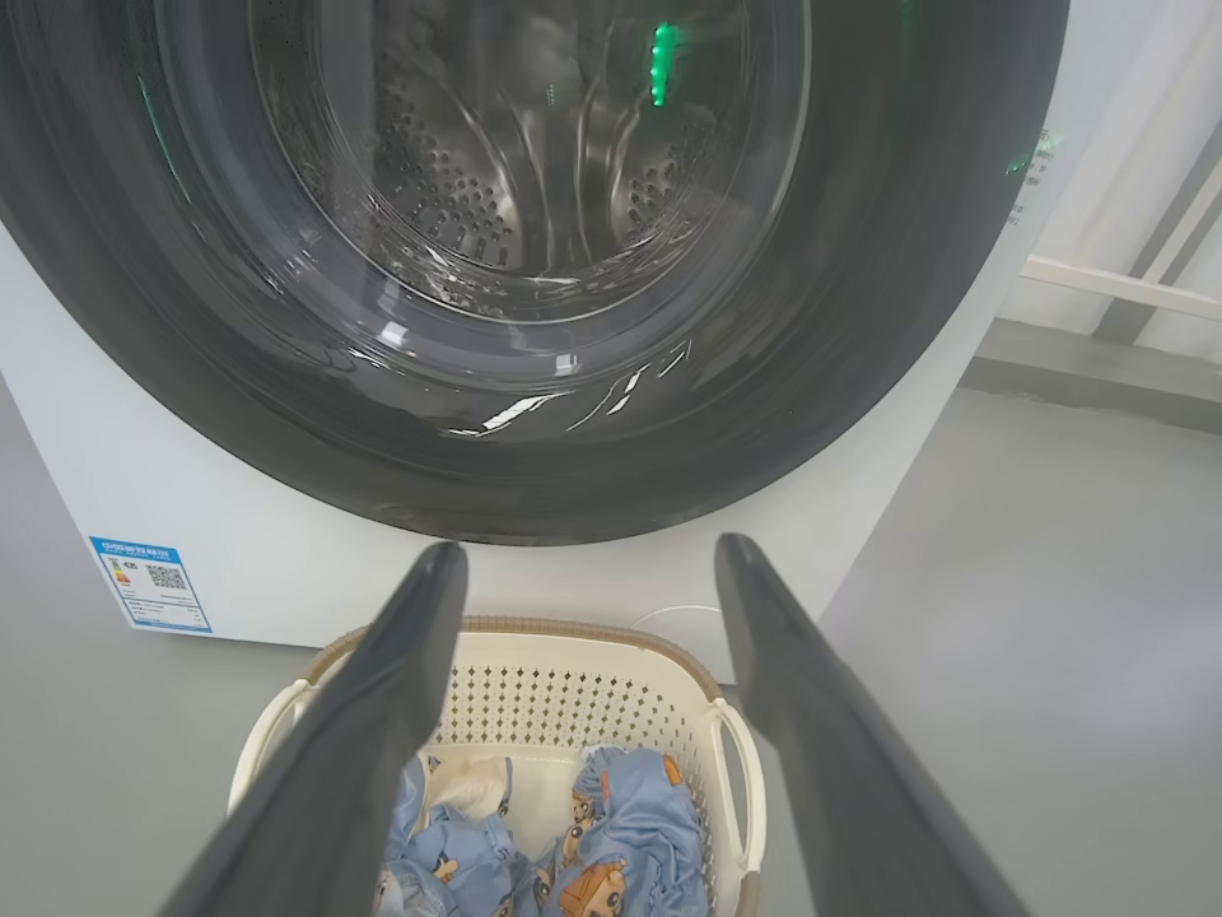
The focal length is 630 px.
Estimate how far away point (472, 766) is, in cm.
45.5
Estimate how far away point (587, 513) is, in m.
0.373
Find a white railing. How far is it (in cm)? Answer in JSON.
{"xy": [1194, 307], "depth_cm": 114.5}
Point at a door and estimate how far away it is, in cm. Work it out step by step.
Pixel: (814, 381)
Edges: (33, 273), (978, 273)
Size in the image = 978 - 33 = 945 px
Actual size ≈ 43.6 cm
Distance = focal length · actual size / size in the image = 630 · 43.6 / 945 = 29.1 cm
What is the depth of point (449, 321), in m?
0.371
